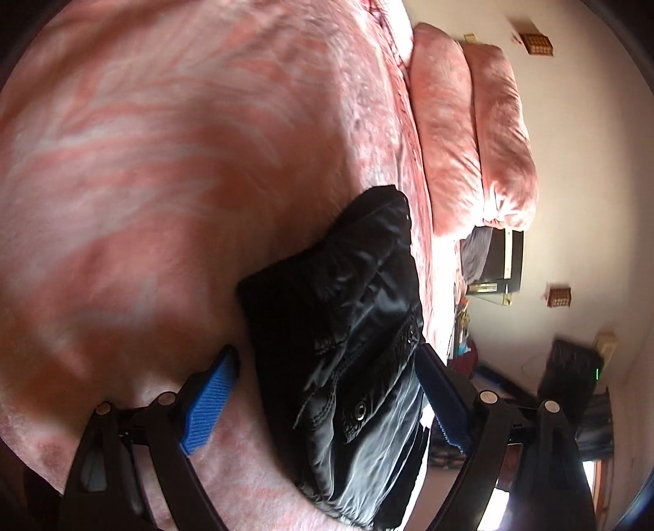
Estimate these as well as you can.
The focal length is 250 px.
Between pixel (x=169, y=203) and pixel (x=221, y=324), the lens is nearest to pixel (x=169, y=203).
Between pixel (x=148, y=361) and pixel (x=442, y=220), the lens is nearest to pixel (x=148, y=361).
Between pixel (x=260, y=401) and pixel (x=395, y=391), the lens is nearest to pixel (x=260, y=401).
Measured from the camera, pixel (x=346, y=301) is 113 mm away.
